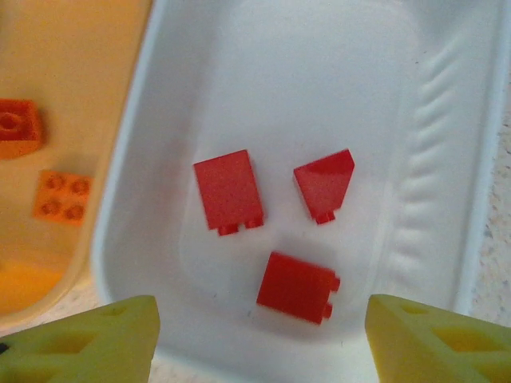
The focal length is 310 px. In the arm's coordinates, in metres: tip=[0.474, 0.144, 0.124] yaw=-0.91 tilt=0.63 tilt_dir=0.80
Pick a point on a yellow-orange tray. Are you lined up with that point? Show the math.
Yellow-orange tray: pixel (73, 96)
Spot straight below the gripper: (275, 279)
Offset right in the picture ≈ -0.143 m
Offset up in the picture ≈ 0.125 m
Picture right, in the arm's axes = (cos(yaw), sin(yaw)) = (cos(-0.91), sin(-0.91)) = (0.614, -0.790)
Picture up, in the arm's axes = (-sin(yaw), cos(yaw)) = (0.790, 0.614)
Move = offset right * picture right + offset up * picture up = -0.143 * (0.614, -0.790) + 0.125 * (0.790, 0.614) = (0.011, 0.190) m
New position = tip + move = (0.474, 0.144) + (0.011, 0.190) = (0.485, 0.334) m
Length of the move = sqrt(0.011^2 + 0.190^2) = 0.190 m
Lined up (within 0.02 m)? 0.190 >= 0.02, so no
